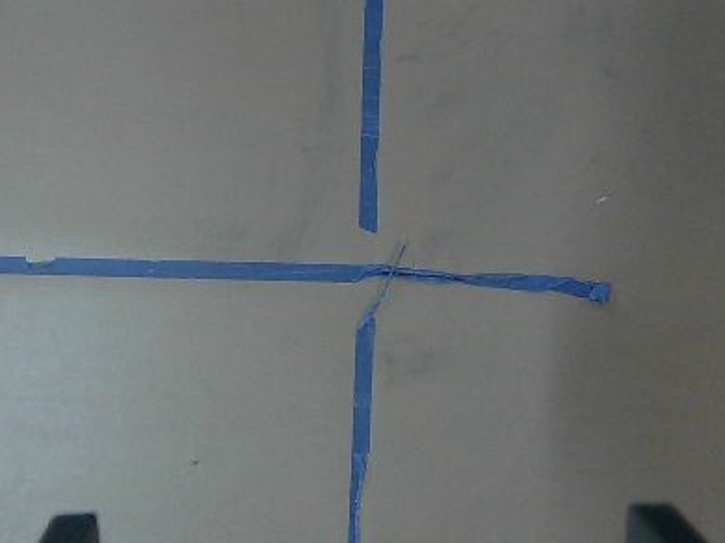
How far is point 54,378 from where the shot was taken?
0.476 metres

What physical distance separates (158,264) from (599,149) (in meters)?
0.252

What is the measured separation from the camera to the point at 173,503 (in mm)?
489

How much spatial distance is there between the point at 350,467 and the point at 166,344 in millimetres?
124

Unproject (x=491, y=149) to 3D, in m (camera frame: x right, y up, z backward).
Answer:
(0.071, 0.067, -0.480)

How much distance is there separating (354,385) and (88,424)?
0.151 m

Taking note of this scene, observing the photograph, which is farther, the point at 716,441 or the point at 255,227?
the point at 716,441

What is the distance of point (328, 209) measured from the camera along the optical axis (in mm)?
477

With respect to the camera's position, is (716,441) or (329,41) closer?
(329,41)

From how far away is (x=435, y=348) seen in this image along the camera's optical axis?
19.32 inches

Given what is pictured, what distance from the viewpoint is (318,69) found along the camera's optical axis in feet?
1.535

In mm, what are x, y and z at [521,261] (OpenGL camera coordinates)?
(88, 6, -489)

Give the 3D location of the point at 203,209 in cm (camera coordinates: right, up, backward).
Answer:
(-8.8, 3.4, -47.2)

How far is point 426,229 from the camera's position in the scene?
483 mm

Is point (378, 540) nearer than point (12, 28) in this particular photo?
No

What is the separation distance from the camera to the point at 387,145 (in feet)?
1.561

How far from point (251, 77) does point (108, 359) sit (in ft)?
0.579

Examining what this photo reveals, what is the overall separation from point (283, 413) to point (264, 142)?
152 millimetres

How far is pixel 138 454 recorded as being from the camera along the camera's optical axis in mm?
485

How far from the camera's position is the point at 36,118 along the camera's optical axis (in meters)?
0.459

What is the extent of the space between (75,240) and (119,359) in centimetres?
7.1
